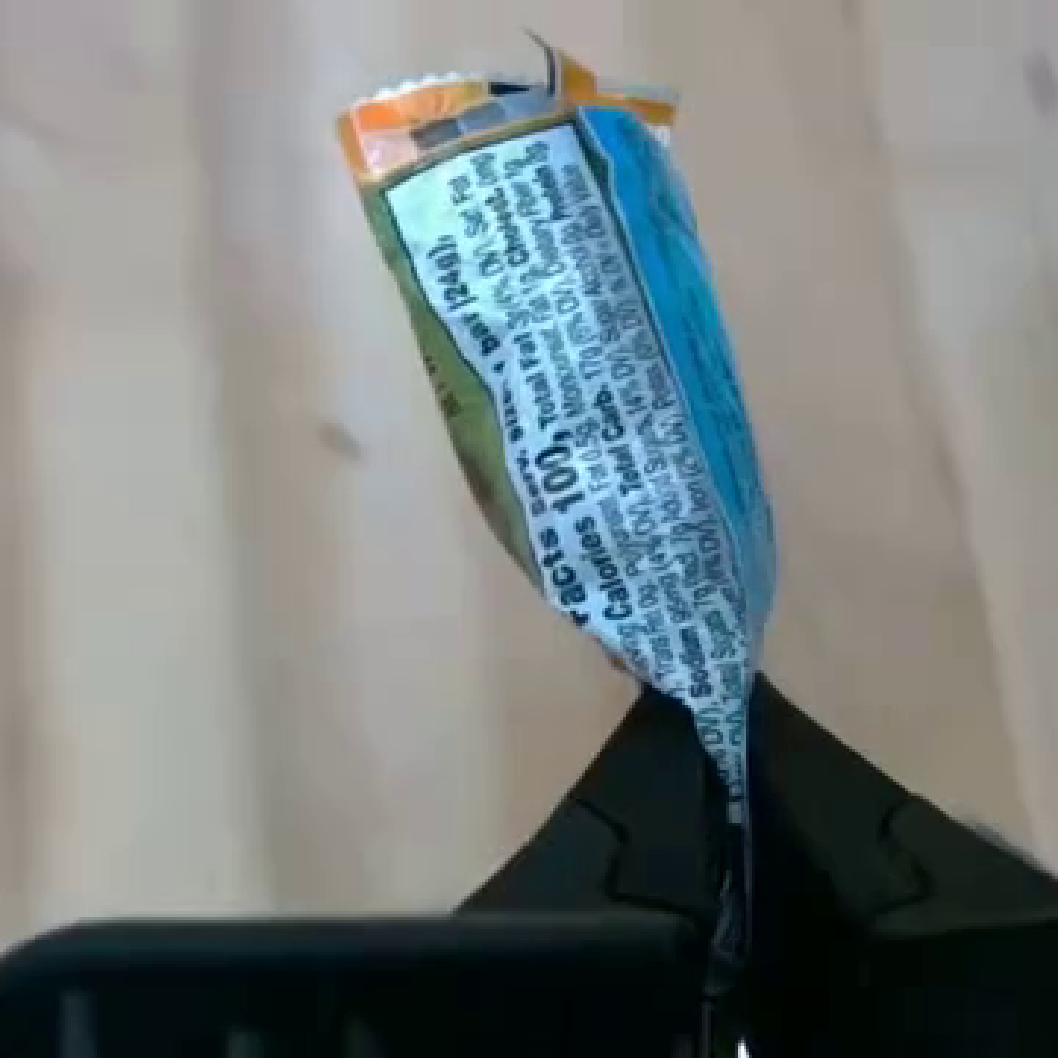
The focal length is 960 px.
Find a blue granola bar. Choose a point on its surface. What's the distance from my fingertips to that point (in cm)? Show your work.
Where the fingertips would meet: pixel (695, 706), depth ≈ 11.0 cm
Blue granola bar: pixel (598, 383), depth ≈ 9.2 cm
Ahead = object depth - fingertip depth = 9.2 - 11.0 = -1.8 cm
Right of the fingertips ≈ -1.1 cm
Down from the fingertips ≈ -3.4 cm
Straight-line distance = sqrt(ahead^2 + right^2 + down^2) = sqrt((-1.8)^2 + (-1.1)^2 + (-3.4)^2) = 4.0 cm
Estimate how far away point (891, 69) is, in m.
0.187
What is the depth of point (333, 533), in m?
0.175
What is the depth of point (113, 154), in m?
0.190
